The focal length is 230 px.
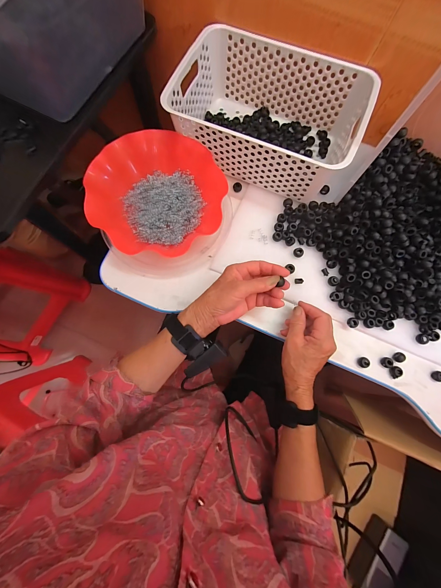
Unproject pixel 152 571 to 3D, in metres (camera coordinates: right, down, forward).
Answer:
(-0.048, 0.196, 0.163)

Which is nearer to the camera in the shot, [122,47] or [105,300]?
[122,47]

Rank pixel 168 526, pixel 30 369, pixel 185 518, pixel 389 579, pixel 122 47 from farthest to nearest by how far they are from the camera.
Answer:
pixel 30 369 → pixel 389 579 → pixel 122 47 → pixel 185 518 → pixel 168 526

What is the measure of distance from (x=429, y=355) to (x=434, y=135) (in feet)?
1.240

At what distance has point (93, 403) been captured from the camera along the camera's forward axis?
0.978 feet

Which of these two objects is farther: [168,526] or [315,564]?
[315,564]

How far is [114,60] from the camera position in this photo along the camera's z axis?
37.5cm

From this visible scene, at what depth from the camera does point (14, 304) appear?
1032 mm

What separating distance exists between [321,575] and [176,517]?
0.198 meters

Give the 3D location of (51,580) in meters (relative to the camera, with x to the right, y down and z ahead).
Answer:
(-0.103, 0.175, 0.141)

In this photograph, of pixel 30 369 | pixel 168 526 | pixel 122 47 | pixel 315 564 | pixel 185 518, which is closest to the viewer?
pixel 168 526

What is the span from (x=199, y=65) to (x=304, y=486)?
696 mm

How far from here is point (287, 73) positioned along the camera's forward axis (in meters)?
0.421

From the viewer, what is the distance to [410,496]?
20.26 inches

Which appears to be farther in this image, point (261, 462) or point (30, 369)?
point (30, 369)

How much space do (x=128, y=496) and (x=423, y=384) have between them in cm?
46.9

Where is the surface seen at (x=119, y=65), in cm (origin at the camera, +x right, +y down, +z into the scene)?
(-17.1, -38.7, 39.2)

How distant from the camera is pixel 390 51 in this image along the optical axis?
373 millimetres

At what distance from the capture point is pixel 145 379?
33.0cm

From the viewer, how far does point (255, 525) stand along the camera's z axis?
29.6 cm

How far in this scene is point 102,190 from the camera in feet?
1.283

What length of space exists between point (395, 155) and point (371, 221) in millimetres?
128

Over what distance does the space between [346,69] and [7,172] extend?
0.554 meters
